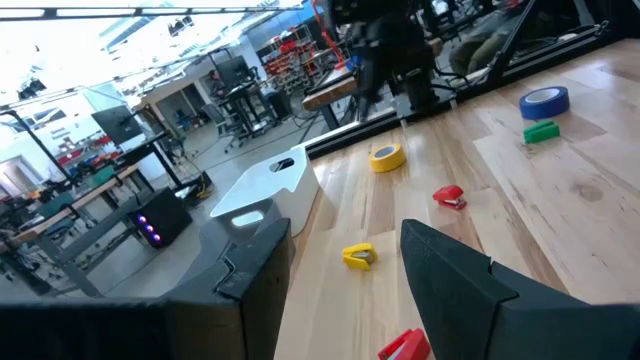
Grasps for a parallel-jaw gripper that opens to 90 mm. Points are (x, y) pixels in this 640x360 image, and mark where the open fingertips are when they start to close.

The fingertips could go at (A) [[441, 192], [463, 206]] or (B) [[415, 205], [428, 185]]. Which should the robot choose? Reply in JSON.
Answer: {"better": "A", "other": "misses"}

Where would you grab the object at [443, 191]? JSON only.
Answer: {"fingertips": [[436, 212], [465, 185]]}

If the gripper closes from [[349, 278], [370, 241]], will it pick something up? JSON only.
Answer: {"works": true}

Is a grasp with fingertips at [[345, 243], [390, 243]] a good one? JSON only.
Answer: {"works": false, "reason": "misses"}

